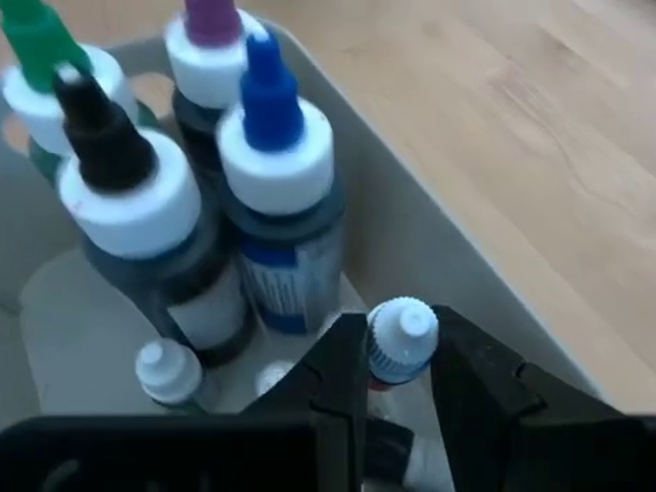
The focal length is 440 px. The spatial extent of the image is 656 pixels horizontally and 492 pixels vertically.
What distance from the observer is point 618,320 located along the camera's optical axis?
0.19m

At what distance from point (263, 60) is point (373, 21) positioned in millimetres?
235

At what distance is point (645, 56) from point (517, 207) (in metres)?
0.18

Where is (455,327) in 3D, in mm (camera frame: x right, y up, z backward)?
(26, -17, -90)

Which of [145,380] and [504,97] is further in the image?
[504,97]

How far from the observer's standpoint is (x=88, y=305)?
0.18 metres

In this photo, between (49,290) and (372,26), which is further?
(372,26)

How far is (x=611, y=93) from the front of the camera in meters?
0.27

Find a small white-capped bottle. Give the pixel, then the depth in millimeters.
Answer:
(401, 335), 89 millimeters

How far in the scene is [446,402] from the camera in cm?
8.5

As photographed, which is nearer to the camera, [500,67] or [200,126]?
[200,126]

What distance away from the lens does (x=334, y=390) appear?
0.214ft

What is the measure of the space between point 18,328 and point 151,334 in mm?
49

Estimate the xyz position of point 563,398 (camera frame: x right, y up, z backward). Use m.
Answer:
(0.034, -0.022, -0.061)

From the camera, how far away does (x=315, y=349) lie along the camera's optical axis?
0.08 meters

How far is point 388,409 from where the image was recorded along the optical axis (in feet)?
0.54

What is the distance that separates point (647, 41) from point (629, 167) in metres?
0.13

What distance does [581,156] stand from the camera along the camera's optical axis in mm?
237
